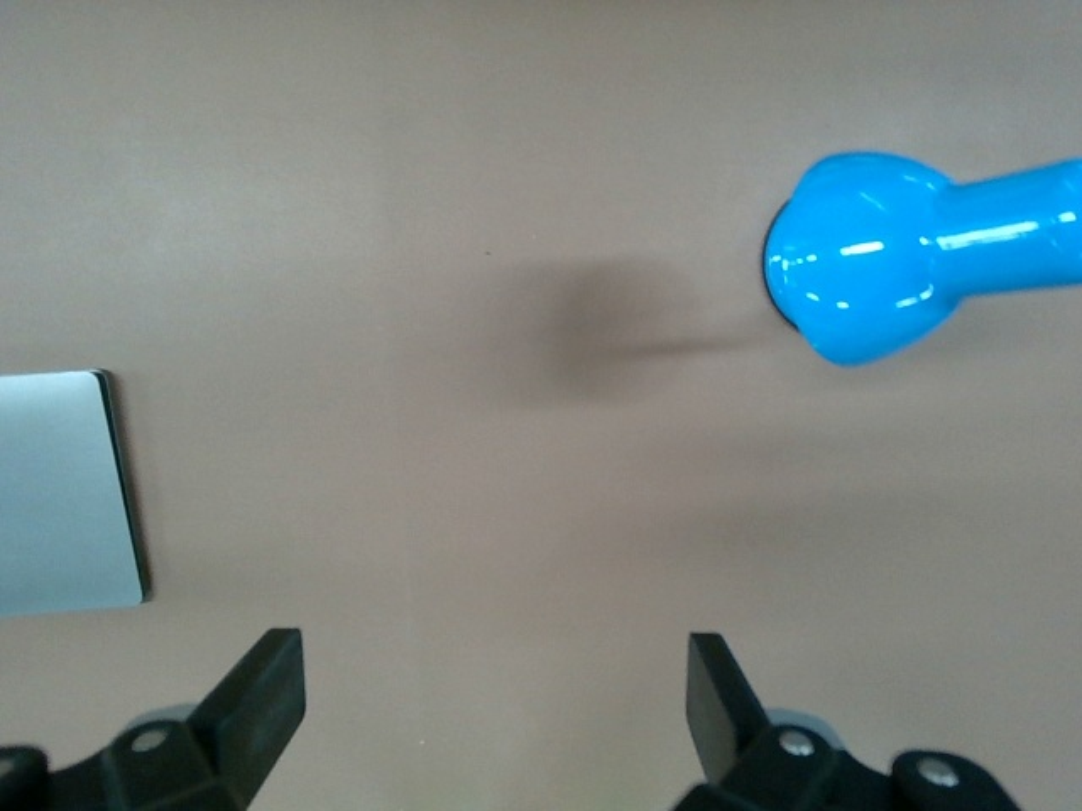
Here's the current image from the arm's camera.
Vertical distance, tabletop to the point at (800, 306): 22.8 centimetres
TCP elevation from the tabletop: 42.0 centimetres
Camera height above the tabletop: 57.3 centimetres
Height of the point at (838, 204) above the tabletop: 24.2 centimetres
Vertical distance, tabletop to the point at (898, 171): 25.1 centimetres
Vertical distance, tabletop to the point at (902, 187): 25.8 centimetres
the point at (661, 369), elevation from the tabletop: 0.0 centimetres
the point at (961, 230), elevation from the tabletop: 28.1 centimetres
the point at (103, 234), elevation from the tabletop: 0.0 centimetres
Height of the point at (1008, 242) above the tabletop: 29.6 centimetres
